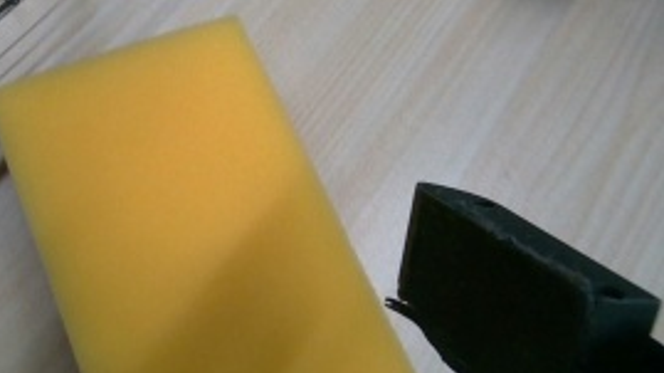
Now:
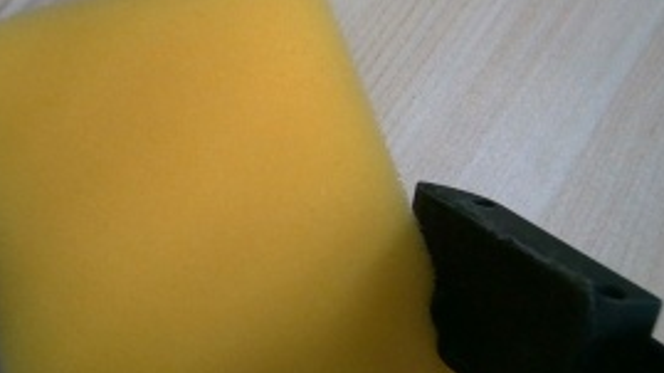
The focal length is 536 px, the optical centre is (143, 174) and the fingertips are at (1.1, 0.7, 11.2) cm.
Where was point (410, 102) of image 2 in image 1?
[335, 146]
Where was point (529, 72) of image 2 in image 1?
[420, 129]
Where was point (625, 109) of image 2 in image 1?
[488, 157]
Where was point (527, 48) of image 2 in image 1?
[418, 111]
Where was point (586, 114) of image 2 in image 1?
[460, 160]
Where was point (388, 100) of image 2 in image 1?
[319, 144]
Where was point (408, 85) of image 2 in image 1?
[334, 134]
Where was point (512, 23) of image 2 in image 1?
[408, 94]
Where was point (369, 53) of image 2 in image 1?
[306, 109]
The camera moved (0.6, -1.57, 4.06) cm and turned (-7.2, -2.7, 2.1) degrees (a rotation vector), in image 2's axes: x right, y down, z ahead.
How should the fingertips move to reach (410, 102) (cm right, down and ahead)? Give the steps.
Same point in image 1: (335, 146)
Lens distortion: small
Corrected for the turn = (335, 146) rotated by (7.2, 2.7, -2.1) degrees = (365, 69)
Disparity in x = 365 - 410 = -45 px
Pixels from centre = 365 - 143 = 222 px
Depth = (focal length * move right - pixels from centre * move ahead) / disparity = (536 * 0.6 - 222 * 4.06) / (-45) = (321.6 - 901.32) / (-45) = -579.72 / (-45) = 12.9 cm
Right of the camera = (x - centre x) * depth / focal length = (410 - 143) * 12.9 / 536 = 6.4 cm
Down from the camera = (y - centre y) * depth / focal length = (102 - 174) * 12.9 / 536 = -1.7 cm
Offset = (right, down, depth) - fingertips = (6.4, -1.7, 12.9) - (1.1, 0.7, 11.2) = (5.3, -2.4, 1.7) cm
Between the fingers? no
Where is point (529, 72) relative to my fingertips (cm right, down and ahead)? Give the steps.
Same point in image 1: (420, 129)
Lens distortion: small
Corrected for the turn = (420, 129) rotated by (7.2, 2.7, -2.1) degrees = (456, 47)
Disparity in x = 456 - 529 = -73 px
Pixels from centre = 456 - 143 = 313 px
Depth = (focal length * move right - pixels from centre * move ahead) / disparity = (536 * 0.6 - 313 * 4.06) / (-73) = (321.6 - 1270.78) / (-73) = -949.18 / (-73) = 13.0 cm
Right of the camera = (x - centre x) * depth / focal length = (529 - 143) * 13.0 / 536 = 9.4 cm
Down from the camera = (y - centre y) * depth / focal length = (72 - 174) * 13.0 / 536 = -2.5 cm
Offset = (right, down, depth) - fingertips = (9.4, -2.5, 13.0) - (1.1, 0.7, 11.2) = (8.3, -3.2, 1.8) cm
Between the fingers? no
